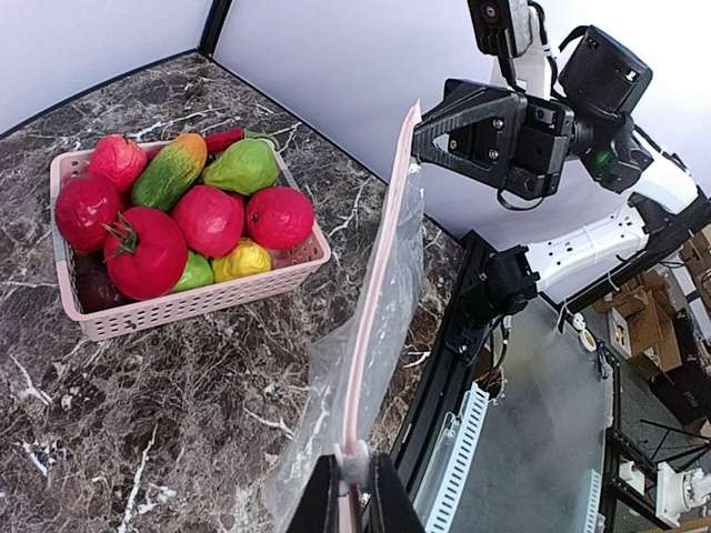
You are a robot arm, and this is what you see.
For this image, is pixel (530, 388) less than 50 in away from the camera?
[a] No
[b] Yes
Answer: b
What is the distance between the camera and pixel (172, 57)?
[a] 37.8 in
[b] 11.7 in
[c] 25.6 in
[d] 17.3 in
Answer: c
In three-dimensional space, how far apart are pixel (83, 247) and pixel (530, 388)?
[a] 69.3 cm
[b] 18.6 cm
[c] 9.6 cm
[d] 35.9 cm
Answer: a
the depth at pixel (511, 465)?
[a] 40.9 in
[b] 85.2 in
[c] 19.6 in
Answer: c
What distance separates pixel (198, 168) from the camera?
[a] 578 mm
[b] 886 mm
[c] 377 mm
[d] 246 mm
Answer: c
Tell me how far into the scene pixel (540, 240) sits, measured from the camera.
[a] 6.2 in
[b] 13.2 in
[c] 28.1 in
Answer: c
